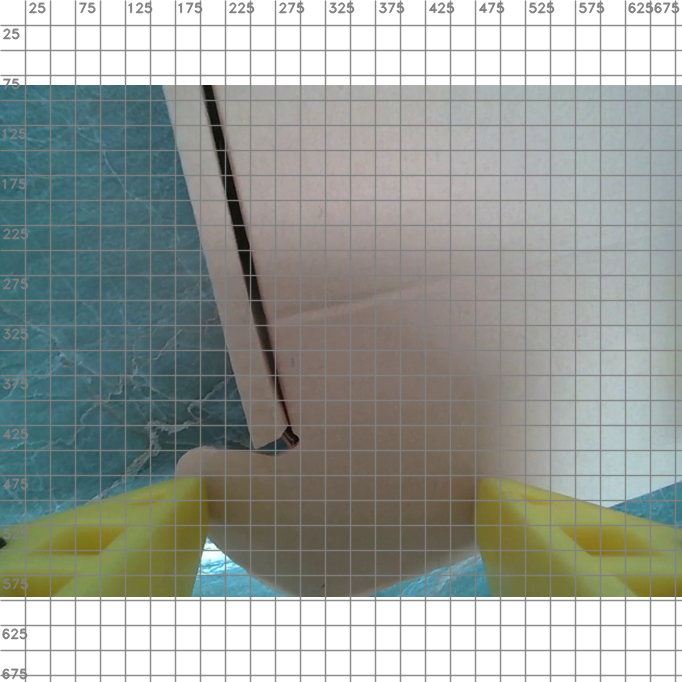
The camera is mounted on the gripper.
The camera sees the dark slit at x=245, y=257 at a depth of 3.6 inches.
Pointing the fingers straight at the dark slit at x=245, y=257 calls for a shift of 0.8 inches to the left and 1.9 inches up.
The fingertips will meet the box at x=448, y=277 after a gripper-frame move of 1.0 inches to the right, 1.7 inches up and 1.0 inches forward.
